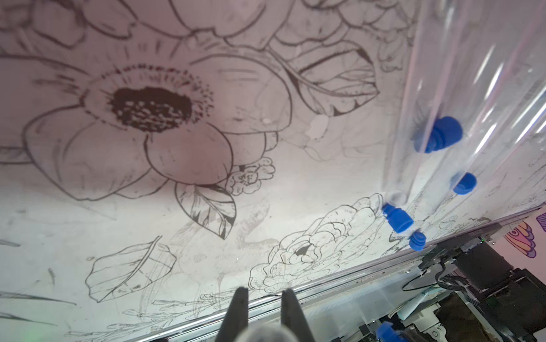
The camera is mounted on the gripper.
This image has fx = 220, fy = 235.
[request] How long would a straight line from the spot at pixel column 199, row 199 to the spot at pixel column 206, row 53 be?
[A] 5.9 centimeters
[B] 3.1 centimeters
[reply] A
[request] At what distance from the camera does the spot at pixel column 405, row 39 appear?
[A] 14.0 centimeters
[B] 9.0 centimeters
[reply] B
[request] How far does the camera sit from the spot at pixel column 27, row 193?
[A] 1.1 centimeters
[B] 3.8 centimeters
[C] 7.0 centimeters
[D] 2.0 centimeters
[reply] C
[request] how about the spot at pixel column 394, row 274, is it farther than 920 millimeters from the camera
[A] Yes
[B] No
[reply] B
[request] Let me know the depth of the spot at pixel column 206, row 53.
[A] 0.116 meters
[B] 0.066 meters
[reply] B
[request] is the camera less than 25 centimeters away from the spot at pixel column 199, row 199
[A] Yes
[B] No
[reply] A
